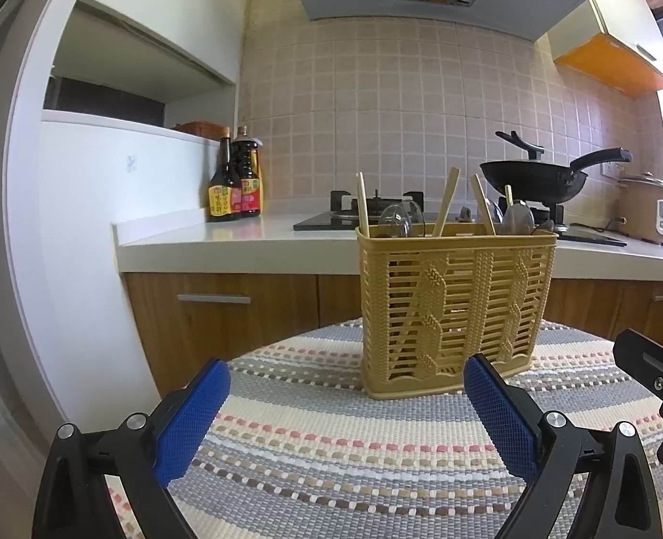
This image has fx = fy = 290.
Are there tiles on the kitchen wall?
Yes, beige ones
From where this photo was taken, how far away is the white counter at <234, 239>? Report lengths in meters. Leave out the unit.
0.434
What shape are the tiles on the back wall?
Square
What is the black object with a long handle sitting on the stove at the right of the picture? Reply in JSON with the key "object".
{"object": "wok with a lid"}
